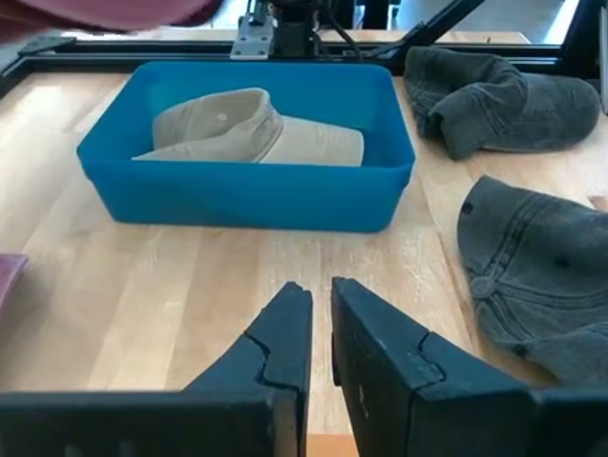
Where do I need to move, side to side and up and down, to be pointing at the hat at 487,107?
(a) right 193 millimeters / up 3 millimeters (b) left 193 millimeters / up 3 millimeters
(a) right 193 millimeters / up 3 millimeters
Ignoring left-right and up-down, how far ahead of the fingers along the approach axis is the hat at 487,107?
(a) 341 millimeters (b) 718 millimeters (c) 1511 millimeters (d) 3178 millimeters
(a) 341 millimeters
How long is a straight line from the fingertips to the blue bin at 207,193?
(a) 237 millimeters (b) 126 millimeters (c) 445 millimeters
(a) 237 millimeters
